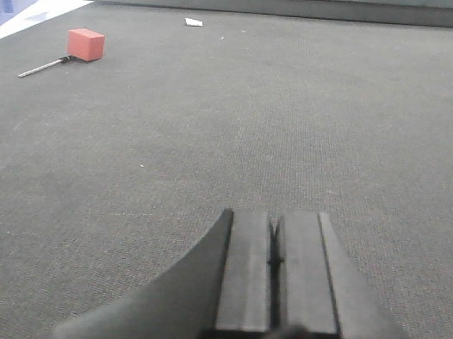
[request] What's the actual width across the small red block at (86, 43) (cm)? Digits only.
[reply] 4.8
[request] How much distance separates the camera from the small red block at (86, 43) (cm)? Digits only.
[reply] 58.2
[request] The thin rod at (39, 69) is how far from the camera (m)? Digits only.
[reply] 0.553
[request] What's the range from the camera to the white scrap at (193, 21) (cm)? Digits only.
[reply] 87.4
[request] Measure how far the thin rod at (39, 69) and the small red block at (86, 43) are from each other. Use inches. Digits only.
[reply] 2.7
